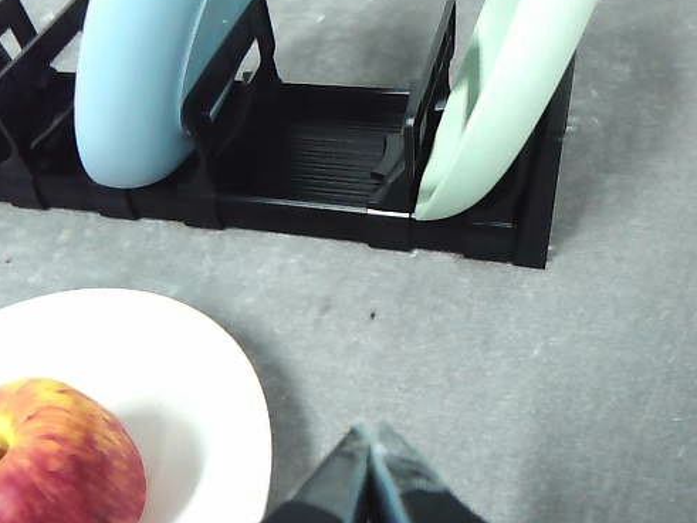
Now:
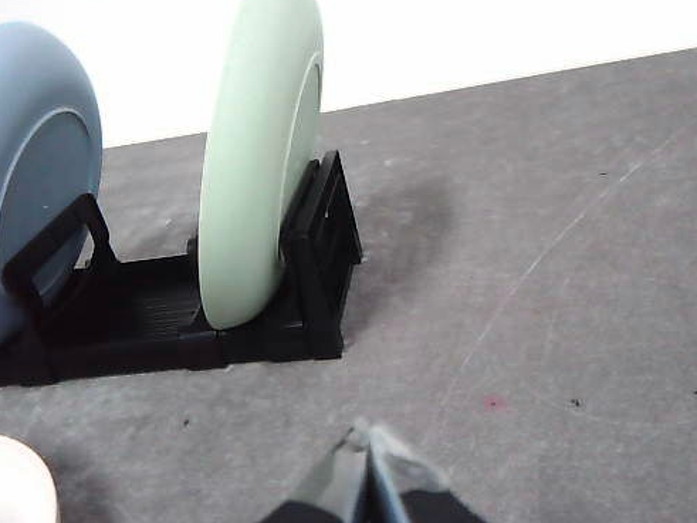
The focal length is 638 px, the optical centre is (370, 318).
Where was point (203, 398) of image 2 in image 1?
[388, 288]
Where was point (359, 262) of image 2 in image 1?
[565, 133]
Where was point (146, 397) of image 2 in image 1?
[325, 271]
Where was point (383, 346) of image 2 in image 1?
[597, 263]
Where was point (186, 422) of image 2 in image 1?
[373, 316]
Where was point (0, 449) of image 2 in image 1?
[196, 327]
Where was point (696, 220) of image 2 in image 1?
out of view
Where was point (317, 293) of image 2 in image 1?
[545, 201]
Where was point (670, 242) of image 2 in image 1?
out of view
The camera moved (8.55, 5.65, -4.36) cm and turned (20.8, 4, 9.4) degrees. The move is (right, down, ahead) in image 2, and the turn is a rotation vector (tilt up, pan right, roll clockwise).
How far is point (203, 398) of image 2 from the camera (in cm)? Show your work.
Same point in image 1: (388, 288)
Lens distortion: small
Corrected for the turn = (388, 288) rotated by (-20.8, -4, -9.4) degrees = (357, 527)
Disparity in x = 357 - 203 = 154 px
Pixels from centre = 357 - 370 = -13 px
Depth = (focal length × move right - pixels from centre × move ahead) / disparity = (638 × 8.55 - (-13) × (-4.36)) / 154 = (5454.9 - 56.68) / 154 = 5398.22 / 154 = 35.1 cm
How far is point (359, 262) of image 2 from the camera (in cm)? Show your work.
Same point in image 1: (565, 133)
Lens distortion: small
Corrected for the turn = (565, 133) rotated by (-20.8, -4, -9.4) degrees = (497, 346)
Disparity in x = 497 - 359 = 138 px
Pixels from centre = 497 - 370 = 127 px
Depth = (focal length × move right - pixels from centre × move ahead) / disparity = (638 × 8.55 - 127 × (-4.36)) / 138 = (5454.9 - (-553.72)) / 138 = 6008.62 / 138 = 43.5 cm
